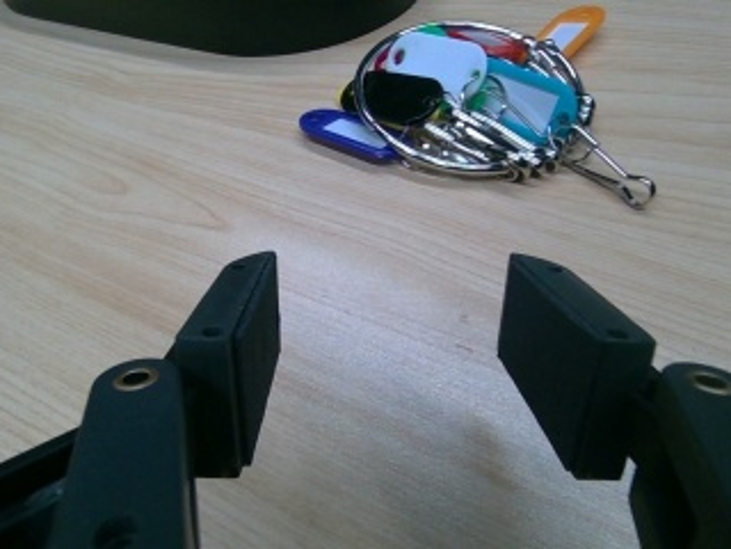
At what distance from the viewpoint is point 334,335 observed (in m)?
0.139

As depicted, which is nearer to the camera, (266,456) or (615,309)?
(615,309)

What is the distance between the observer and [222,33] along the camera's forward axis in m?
0.232

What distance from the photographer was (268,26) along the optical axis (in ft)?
0.737

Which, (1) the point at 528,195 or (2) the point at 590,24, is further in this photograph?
(2) the point at 590,24

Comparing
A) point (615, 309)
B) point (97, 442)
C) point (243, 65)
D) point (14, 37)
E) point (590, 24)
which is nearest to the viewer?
point (97, 442)

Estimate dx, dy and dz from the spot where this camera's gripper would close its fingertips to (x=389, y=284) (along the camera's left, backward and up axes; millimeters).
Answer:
(-2, -35, 3)

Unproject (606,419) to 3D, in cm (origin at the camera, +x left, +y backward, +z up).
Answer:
(-3.6, -7.4, -2.2)

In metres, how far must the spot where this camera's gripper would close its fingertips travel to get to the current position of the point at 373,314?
0.030

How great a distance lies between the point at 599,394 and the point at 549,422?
1.4 cm

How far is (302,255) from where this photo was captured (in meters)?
0.158

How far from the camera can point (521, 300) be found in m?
0.093

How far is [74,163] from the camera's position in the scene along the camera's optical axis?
19.8 cm

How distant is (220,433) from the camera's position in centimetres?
7.2

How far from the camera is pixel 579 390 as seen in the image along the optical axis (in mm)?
76

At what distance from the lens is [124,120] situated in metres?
0.214

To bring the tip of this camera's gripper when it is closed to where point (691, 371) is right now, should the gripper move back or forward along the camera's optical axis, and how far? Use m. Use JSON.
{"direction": "back", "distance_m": 0.044}

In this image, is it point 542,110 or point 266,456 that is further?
point 542,110

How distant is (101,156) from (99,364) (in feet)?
0.329

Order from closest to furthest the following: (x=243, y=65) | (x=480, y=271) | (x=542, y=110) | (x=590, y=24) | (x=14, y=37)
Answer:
(x=480, y=271) → (x=542, y=110) → (x=590, y=24) → (x=243, y=65) → (x=14, y=37)

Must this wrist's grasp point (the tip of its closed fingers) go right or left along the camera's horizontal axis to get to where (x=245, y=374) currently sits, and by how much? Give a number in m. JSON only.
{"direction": "left", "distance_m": 0.023}

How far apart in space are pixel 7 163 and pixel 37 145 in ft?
0.046

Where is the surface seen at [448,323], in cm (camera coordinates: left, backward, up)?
(-2.3, -13.8, -1.4)

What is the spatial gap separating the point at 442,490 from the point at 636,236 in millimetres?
96

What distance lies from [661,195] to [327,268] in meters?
0.109

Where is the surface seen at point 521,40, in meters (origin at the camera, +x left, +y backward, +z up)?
(-0.064, -0.203, 0.095)

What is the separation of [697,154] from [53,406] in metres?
0.216
